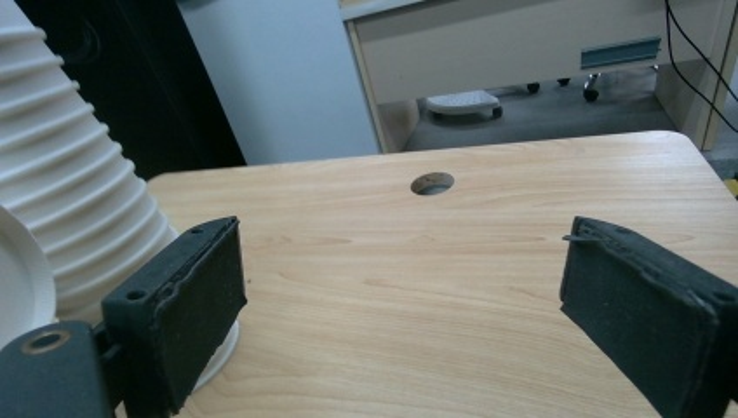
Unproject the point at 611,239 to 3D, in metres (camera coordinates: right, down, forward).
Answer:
(0.052, 0.007, 0.081)

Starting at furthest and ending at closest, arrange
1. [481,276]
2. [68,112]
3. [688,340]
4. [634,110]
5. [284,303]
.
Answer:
1. [634,110]
2. [284,303]
3. [481,276]
4. [68,112]
5. [688,340]

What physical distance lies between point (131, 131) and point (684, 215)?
5.400 ft

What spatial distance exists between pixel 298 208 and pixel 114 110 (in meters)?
1.315

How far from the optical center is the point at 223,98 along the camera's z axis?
1853 mm

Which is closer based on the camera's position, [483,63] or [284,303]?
[284,303]

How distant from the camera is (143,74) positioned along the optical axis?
1304mm

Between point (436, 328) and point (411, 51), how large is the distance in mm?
1381

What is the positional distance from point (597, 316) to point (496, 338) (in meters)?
0.175

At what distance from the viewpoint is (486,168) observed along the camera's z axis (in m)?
0.426

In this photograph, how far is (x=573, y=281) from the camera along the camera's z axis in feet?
0.303

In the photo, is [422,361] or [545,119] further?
[545,119]

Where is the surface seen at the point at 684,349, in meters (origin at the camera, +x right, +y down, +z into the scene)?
(0.052, 0.023, 0.062)

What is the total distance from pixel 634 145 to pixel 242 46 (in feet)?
5.409

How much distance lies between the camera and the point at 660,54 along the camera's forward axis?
117.3cm

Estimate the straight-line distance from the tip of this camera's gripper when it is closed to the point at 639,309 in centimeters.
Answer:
6.1

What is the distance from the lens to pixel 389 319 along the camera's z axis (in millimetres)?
282

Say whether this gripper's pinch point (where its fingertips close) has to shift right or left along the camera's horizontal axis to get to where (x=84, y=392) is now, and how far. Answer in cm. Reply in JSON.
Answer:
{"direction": "left", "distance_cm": 4.4}

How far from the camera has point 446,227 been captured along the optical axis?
1.165 feet

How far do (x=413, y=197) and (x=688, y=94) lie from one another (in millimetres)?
1465

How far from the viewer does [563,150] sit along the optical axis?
41.3 cm

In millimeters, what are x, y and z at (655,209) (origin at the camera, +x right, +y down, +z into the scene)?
(232, 1, 303)

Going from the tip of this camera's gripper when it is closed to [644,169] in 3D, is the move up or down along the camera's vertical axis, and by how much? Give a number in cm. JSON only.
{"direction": "up", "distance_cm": 4.3}

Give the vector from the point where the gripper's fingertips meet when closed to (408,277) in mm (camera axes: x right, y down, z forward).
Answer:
(24, 51, 200)

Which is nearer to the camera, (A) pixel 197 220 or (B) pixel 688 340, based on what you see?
(B) pixel 688 340

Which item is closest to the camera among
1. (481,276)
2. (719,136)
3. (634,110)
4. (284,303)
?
(481,276)

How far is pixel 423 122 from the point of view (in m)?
2.128
